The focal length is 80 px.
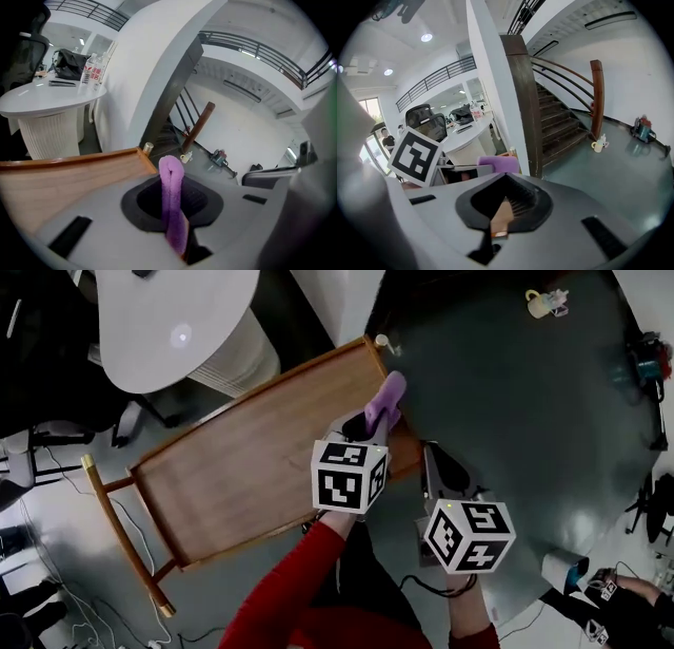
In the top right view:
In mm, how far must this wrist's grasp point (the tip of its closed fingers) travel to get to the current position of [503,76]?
443

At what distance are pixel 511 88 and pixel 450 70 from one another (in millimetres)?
4385

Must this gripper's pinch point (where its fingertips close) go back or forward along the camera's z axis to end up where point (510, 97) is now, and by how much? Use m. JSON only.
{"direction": "forward", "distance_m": 0.314}

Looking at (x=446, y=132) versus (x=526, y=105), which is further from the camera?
(x=446, y=132)

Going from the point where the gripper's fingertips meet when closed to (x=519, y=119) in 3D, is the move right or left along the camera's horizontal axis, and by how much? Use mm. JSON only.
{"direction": "right", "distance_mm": 83}

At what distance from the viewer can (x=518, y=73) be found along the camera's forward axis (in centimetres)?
37.6

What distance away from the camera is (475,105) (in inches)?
24.68

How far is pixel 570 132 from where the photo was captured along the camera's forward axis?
1.132 m

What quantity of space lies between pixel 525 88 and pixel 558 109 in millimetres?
1338

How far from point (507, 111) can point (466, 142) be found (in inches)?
11.58

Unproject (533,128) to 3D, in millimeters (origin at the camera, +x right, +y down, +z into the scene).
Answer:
(177, -40, 526)

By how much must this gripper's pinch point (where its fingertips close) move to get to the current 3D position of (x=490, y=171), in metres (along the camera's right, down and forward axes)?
(-0.030, 0.028, 0.053)

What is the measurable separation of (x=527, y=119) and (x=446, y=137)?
70.5cm

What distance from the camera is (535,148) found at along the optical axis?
0.600 metres

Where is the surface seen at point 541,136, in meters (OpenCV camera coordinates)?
(0.254, 0.019, 0.569)

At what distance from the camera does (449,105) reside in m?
3.886

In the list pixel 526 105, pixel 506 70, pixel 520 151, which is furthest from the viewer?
pixel 520 151

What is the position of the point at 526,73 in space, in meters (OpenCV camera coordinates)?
(0.112, -0.343, 0.383)

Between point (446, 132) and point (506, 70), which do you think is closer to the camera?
point (506, 70)

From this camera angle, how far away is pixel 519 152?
581 mm

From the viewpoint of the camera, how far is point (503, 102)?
1.399 feet

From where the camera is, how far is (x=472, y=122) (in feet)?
2.772

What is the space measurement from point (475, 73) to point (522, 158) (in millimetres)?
4103

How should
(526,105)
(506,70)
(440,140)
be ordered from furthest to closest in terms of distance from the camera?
(440,140), (526,105), (506,70)

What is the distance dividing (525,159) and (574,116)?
4.366ft

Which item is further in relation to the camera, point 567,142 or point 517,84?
point 567,142

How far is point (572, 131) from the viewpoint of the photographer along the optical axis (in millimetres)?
1138
